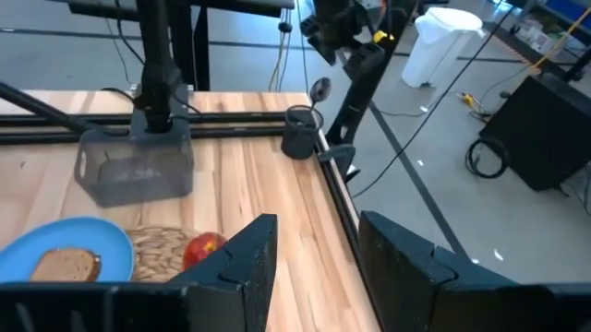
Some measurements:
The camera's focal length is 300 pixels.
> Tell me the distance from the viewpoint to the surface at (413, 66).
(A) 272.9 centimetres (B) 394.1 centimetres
(A) 272.9 centimetres
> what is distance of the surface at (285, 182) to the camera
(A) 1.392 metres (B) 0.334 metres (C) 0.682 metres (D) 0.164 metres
(C) 0.682 metres
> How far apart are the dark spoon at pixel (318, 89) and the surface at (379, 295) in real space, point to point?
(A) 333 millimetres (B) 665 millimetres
(B) 665 millimetres
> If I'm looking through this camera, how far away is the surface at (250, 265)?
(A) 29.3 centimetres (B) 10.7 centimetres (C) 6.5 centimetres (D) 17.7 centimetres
(C) 6.5 centimetres
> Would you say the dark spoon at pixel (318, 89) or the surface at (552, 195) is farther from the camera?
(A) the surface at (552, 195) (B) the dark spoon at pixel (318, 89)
(A) the surface at (552, 195)
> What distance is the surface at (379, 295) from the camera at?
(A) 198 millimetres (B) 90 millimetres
(B) 90 millimetres
